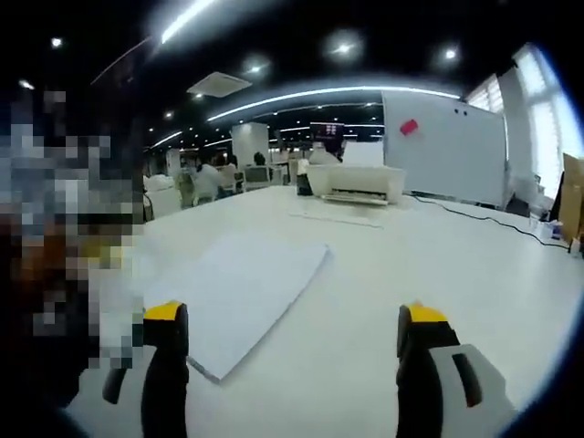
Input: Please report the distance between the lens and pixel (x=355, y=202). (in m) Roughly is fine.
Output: 0.74 m.
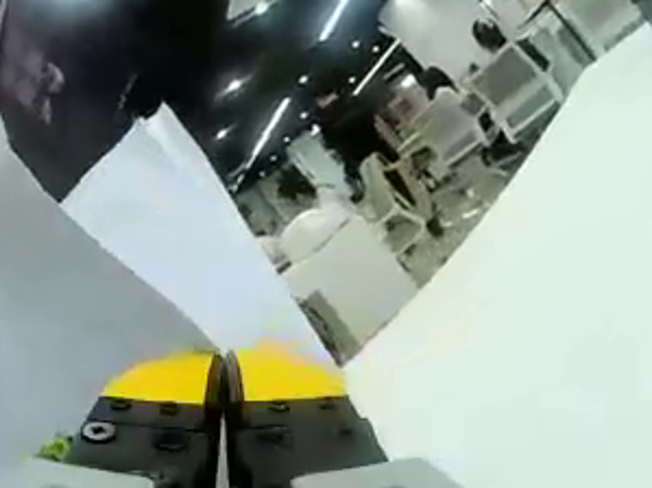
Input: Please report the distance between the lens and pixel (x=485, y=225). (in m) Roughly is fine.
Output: 0.69 m.
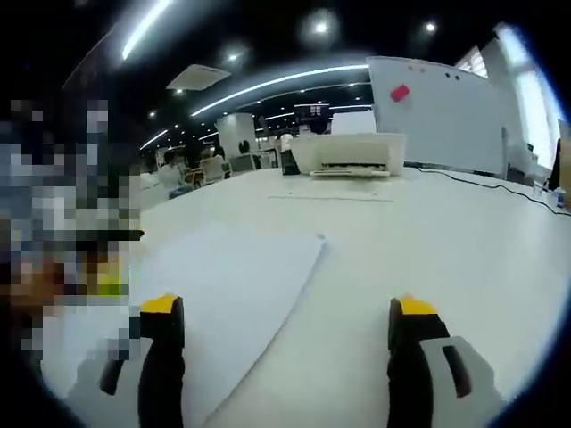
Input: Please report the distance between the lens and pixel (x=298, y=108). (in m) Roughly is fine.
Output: 2.67 m.
